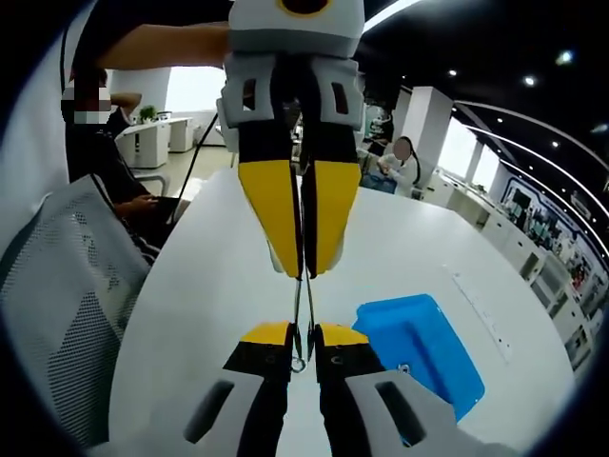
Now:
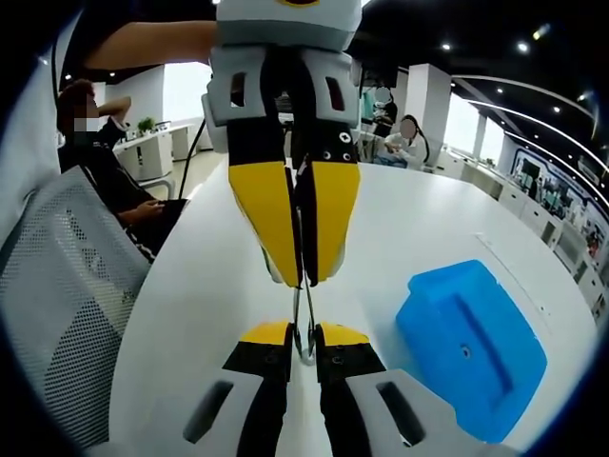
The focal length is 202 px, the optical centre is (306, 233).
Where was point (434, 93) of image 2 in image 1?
[434, 116]
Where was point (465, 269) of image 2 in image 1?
[415, 302]
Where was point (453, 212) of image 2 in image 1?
[427, 243]
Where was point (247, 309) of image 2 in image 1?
[230, 315]
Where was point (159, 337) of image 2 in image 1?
[158, 331]
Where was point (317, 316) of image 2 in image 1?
hidden
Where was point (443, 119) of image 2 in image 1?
[440, 142]
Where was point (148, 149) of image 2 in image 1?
[147, 137]
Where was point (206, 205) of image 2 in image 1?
[200, 216]
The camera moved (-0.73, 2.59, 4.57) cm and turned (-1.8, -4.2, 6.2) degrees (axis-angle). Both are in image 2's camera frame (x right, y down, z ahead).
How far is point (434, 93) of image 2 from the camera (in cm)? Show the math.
In image 1: (434, 116)
Lens distortion: too large to triangulate
Depth by eye ≈ 267.3 cm
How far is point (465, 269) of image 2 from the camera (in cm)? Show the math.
In image 1: (415, 302)
Lens distortion: too large to triangulate
Depth by eye ≈ 16.8 cm
